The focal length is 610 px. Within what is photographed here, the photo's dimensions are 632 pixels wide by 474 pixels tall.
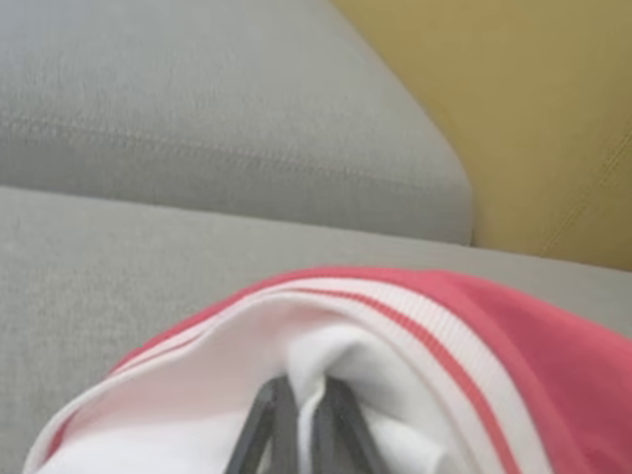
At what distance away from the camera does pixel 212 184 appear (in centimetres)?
49.1

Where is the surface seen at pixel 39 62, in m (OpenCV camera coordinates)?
(-0.202, -0.126, 0.463)

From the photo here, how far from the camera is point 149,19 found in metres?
0.567

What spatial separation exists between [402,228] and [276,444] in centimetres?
50.2

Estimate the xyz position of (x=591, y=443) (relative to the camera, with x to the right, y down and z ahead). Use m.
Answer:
(0.052, 0.039, 0.111)

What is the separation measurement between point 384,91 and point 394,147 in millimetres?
122

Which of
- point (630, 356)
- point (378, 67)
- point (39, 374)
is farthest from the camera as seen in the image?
point (378, 67)

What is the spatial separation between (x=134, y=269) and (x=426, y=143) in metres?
0.422

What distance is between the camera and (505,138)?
66.0 centimetres

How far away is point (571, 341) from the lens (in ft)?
0.365

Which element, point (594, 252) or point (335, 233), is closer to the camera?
point (335, 233)

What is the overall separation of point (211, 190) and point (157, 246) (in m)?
0.203

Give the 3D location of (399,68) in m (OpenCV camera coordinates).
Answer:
(0.111, -0.221, 0.864)

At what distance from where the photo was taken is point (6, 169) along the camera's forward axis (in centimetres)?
42.8

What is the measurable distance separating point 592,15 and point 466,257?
1.057 feet

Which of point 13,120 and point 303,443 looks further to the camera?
point 13,120

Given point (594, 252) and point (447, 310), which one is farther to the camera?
point (594, 252)

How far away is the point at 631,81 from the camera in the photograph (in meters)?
0.551

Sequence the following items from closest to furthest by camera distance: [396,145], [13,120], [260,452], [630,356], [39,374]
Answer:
[260,452] < [630,356] < [39,374] < [13,120] < [396,145]

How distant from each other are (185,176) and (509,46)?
39.3 centimetres

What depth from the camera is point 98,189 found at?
45.6 centimetres

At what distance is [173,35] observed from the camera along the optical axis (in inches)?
22.10

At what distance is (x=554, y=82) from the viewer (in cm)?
61.8
